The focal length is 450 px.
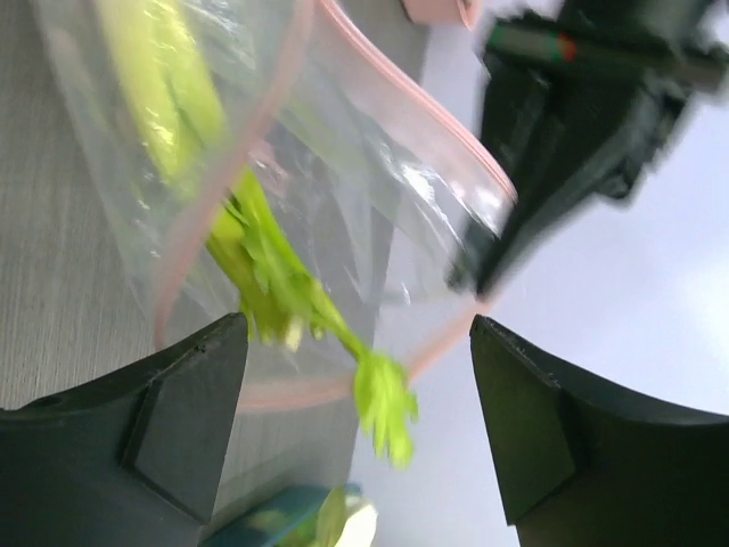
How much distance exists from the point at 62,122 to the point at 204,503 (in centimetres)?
24.6

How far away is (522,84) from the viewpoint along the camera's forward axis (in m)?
0.152

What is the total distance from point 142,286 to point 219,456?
238 millimetres

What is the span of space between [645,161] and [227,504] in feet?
1.562

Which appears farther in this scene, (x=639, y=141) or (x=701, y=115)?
(x=701, y=115)

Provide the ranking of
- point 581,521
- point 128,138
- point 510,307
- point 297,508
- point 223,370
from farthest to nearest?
point 510,307
point 297,508
point 128,138
point 223,370
point 581,521

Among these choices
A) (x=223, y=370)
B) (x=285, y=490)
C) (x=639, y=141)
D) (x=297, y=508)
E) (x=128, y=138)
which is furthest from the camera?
(x=285, y=490)

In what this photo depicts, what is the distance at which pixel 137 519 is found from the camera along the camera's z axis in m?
0.080

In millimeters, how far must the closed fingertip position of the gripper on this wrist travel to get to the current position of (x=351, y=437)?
618

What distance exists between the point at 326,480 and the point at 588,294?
460mm

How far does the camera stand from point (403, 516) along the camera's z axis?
2.320ft

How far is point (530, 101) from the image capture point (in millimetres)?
150

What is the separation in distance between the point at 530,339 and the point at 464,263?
0.516 metres

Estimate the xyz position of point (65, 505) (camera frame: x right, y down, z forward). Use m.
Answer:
(-0.043, 0.034, 0.064)

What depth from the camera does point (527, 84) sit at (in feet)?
0.493

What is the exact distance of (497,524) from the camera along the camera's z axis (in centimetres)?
64.3

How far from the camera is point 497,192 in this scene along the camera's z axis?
149 millimetres

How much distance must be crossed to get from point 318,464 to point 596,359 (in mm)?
408

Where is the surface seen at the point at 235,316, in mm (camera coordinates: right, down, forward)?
(-42, 14, 142)

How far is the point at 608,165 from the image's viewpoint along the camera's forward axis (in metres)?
0.144

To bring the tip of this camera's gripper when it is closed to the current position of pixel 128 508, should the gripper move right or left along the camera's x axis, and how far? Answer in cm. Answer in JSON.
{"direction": "left", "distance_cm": 3.9}

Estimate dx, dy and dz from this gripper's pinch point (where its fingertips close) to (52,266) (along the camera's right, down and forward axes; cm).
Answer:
(-18.7, -2.2, 11.7)

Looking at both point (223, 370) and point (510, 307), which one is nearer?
point (223, 370)

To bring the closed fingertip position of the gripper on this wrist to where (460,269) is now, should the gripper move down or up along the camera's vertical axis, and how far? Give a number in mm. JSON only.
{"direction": "up", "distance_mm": 19}

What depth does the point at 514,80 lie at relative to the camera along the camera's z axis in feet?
0.502

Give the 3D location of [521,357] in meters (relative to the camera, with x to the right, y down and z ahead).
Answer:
(0.037, 0.020, 0.105)

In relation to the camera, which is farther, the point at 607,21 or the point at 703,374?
the point at 703,374
